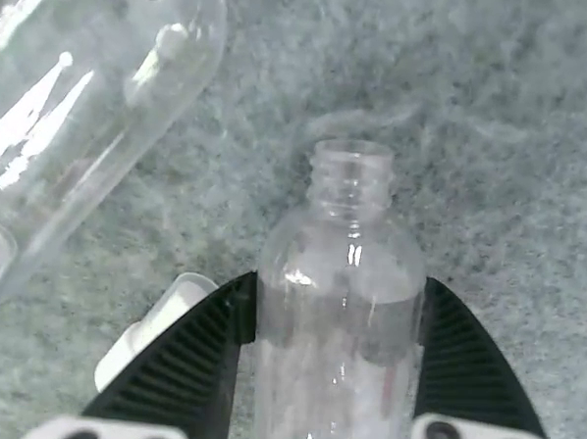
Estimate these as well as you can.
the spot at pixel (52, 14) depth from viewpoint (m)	0.109
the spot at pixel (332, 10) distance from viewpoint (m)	0.105
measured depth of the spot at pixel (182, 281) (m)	0.132
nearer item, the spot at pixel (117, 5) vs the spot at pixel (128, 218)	spot at pixel (117, 5)
